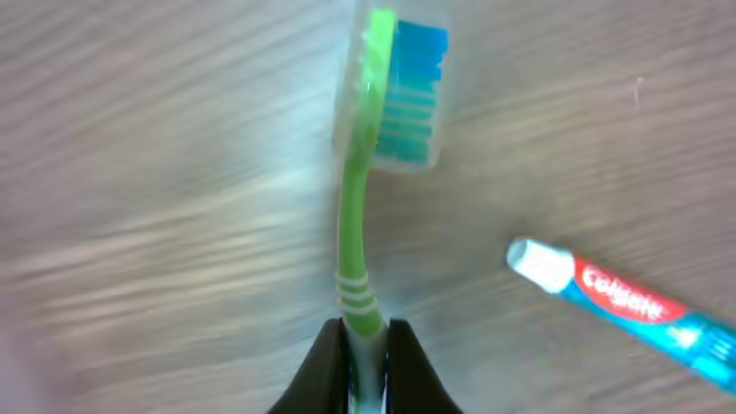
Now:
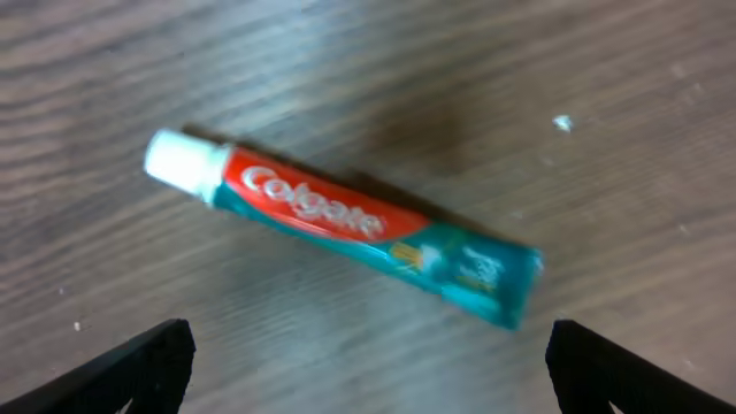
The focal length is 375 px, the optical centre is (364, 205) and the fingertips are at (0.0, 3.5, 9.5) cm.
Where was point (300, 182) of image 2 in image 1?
[614, 277]
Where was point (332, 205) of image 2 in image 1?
[633, 295]
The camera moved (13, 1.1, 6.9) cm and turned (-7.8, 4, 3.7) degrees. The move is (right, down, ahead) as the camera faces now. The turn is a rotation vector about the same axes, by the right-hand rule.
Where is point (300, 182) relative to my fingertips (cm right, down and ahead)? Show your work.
Match in image 1: (614, 277)
Lens distortion: small
Corrected for the turn = (614, 277) rotated by (7.8, -4, -3.7) degrees = (577, 209)
Parallax in x = 577 - 300 = 277 px
Pixels from centre = 577 - 364 = 213 px
Depth = (focal length * move right - pixels from centre * move ahead) / parallax = (375 * 13 - 213 * 6.9) / 277 = (4875 - 1469.7) / 277 = 3405.3 / 277 = 12.3 cm
Right of the camera = (x - centre x) * depth / focal length = (300 - 364) * 12.3 / 375 = -2.1 cm
Down from the camera = (y - centre y) * depth / focal length = (182 - 205) * 12.3 / 375 = -0.8 cm
Offset = (right, down, depth) - fingertips = (-2.1, -0.8, 12.3) - (0.0, 3.5, 9.5) = (-2.1, -4.3, 2.8) cm
Between the fingers? no
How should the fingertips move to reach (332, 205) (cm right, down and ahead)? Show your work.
Match in image 1: (633, 295)
Lens distortion: small
Corrected for the turn = (633, 295) rotated by (7.8, -4, -3.7) degrees = (594, 224)
Parallax in x = 594 - 332 = 262 px
Pixels from centre = 594 - 364 = 230 px
Depth = (focal length * move right - pixels from centre * move ahead) / parallax = (375 * 13 - 230 * 6.9) / 262 = (4875 - 1587) / 262 = 3288 / 262 = 12.5 cm
Right of the camera = (x - centre x) * depth / focal length = (332 - 364) * 12.5 / 375 = -1.1 cm
Down from the camera = (y - centre y) * depth / focal length = (205 - 205) * 12.5 / 375 = 0.0 cm
Offset = (right, down, depth) - fingertips = (-1.1, 0.0, 12.5) - (0.0, 3.5, 9.5) = (-1.1, -3.5, 3.0) cm
Between the fingers? no
